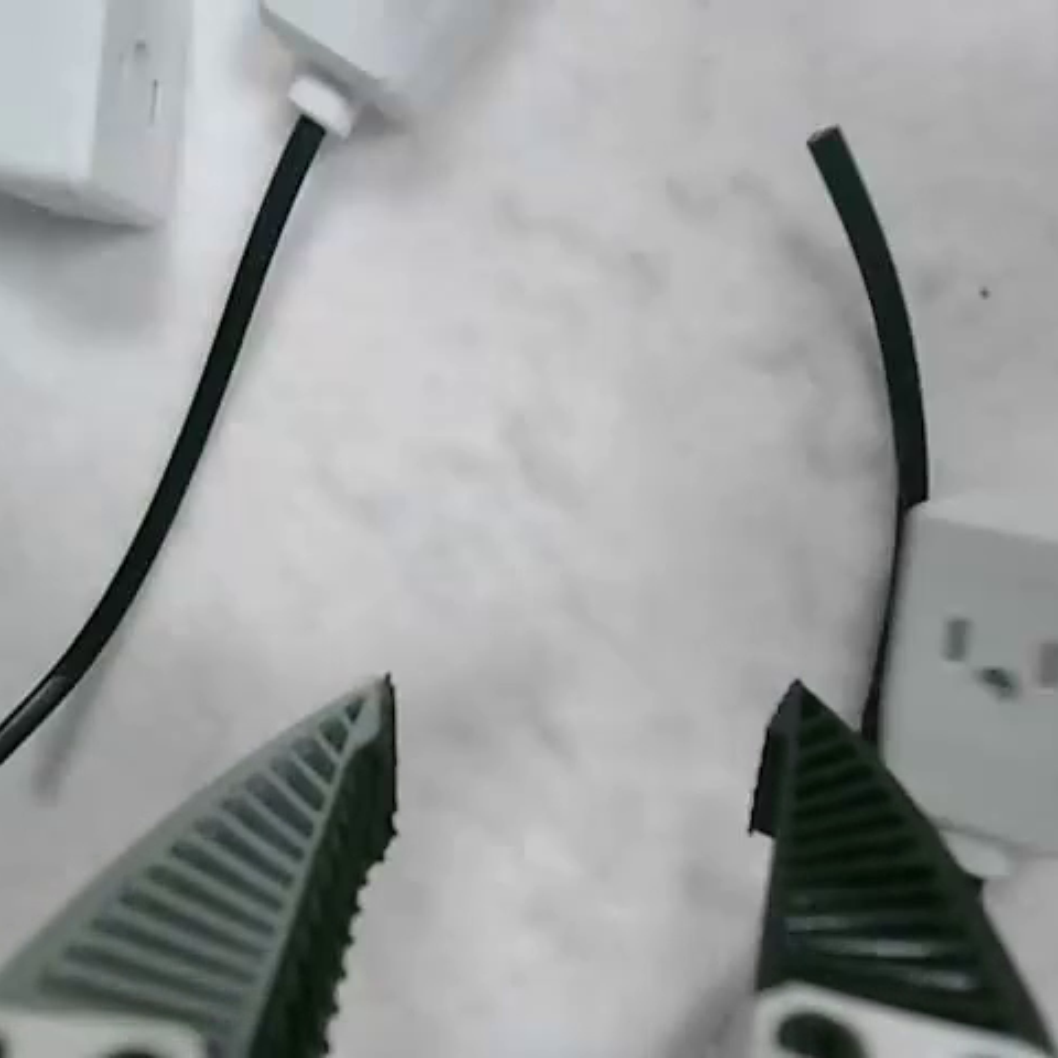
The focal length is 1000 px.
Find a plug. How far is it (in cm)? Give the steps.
Location: (1023, 607)
Opposite edges: (985, 876), (1038, 507)
Size in pixels = √((1038 − 985)² + (876 − 507)²) = 373 px
Real size ≈ 5.6 cm
Depth = focal length × real size / size in pixels = 1000 × 5.6 / 373 = 15.0 cm
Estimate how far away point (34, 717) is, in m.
0.171
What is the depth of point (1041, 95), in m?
0.132
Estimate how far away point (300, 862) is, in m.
0.096
